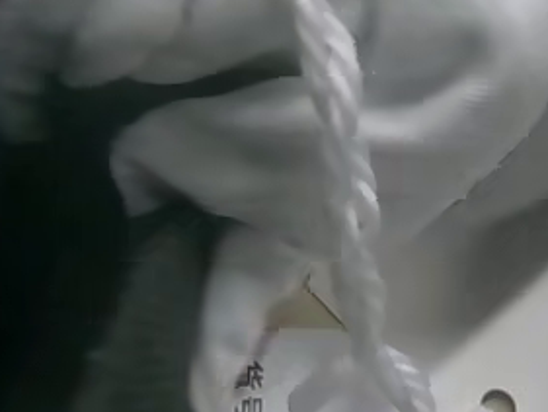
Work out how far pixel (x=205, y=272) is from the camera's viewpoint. 90 mm.
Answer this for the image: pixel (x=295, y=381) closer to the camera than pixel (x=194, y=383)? No.
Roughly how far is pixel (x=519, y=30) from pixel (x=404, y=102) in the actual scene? 14 mm.
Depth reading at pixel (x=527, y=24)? 76 mm.
